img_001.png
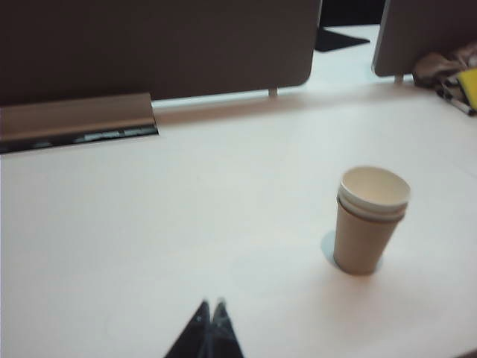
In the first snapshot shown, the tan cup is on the right.
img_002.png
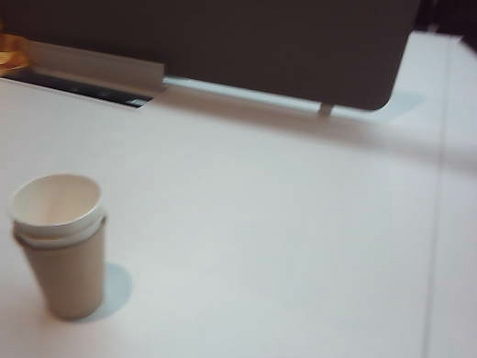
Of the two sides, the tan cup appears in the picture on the left.
